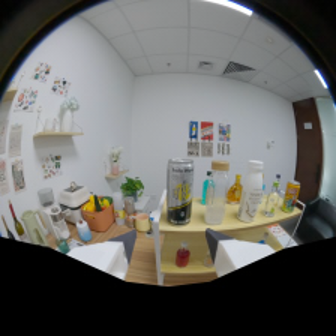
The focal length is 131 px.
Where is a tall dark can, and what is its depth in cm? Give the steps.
Pixel: (180, 191)
Edges: (167, 191), (191, 191)
Size in pixels = 191 - 167 = 24 px
Physical size ≈ 4.8 cm
Distance = focal length × physical size / size in pixels = 131 × 4.8 / 24 = 26.2 cm
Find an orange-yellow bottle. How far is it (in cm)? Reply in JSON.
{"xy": [236, 189], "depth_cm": 36.2}
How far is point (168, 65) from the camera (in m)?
1.570
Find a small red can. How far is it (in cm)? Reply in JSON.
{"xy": [183, 257], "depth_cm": 30.2}
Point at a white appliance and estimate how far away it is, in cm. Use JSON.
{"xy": [71, 197], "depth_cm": 60.9}
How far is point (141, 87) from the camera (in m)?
1.920
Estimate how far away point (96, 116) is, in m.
1.077
